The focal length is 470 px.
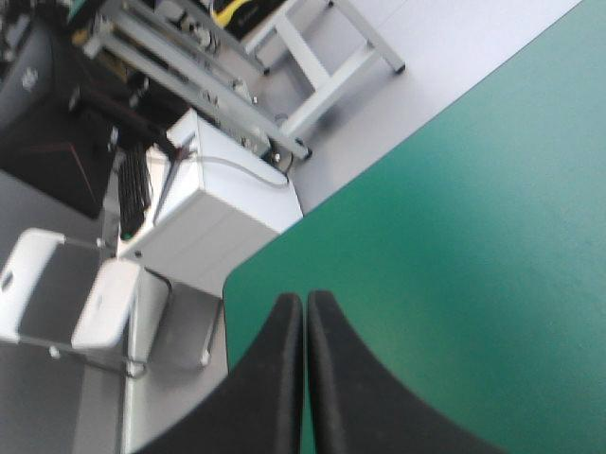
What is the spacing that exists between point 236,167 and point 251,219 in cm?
23.6

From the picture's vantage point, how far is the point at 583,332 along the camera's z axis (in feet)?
1.270

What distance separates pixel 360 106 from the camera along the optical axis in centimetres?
195.9

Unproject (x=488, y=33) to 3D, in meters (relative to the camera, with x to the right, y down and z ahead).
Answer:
(0.658, -0.595, 1.649)

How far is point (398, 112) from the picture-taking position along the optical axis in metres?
1.778

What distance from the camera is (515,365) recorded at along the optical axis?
1.347ft

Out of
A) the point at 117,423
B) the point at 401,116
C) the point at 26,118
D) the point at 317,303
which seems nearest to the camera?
the point at 317,303

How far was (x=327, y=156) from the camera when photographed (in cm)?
195.8

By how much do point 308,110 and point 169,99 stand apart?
60.6 cm

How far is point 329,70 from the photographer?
7.440 ft

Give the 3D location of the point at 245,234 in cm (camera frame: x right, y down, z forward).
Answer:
(-18.4, 10.5, 160.3)

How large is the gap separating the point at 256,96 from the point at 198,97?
0.753 meters

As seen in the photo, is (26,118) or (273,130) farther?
(273,130)

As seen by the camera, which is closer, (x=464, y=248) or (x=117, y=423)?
(x=464, y=248)

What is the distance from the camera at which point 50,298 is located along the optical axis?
2.541 metres

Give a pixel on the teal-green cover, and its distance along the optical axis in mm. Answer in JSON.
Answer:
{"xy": [454, 237], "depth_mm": 510}

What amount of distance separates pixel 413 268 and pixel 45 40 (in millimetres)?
1262

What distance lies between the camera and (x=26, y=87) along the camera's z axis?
1.253 metres
